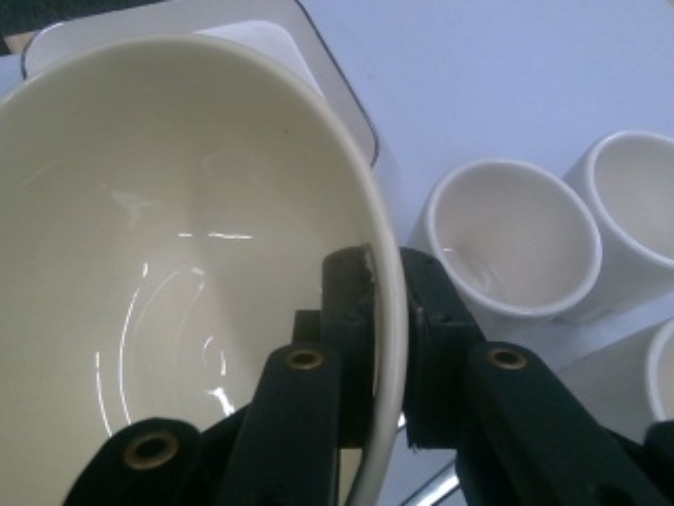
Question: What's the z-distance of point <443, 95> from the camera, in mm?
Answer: 276 millimeters

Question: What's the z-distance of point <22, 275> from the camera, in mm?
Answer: 102 millimeters

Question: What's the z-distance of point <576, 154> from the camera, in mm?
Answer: 267 millimeters

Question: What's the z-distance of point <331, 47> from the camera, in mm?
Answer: 285 millimeters

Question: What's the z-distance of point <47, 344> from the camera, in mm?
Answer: 108 millimeters

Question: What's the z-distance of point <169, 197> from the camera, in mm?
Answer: 117 millimeters

